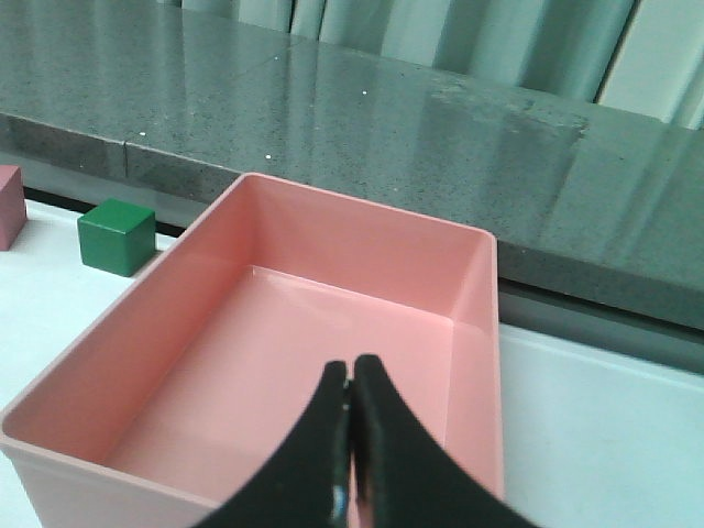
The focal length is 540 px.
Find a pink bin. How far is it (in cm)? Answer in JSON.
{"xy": [167, 404], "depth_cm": 39.3}
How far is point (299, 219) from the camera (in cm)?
51.5
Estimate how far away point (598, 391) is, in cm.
49.4
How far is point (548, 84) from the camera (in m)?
1.062
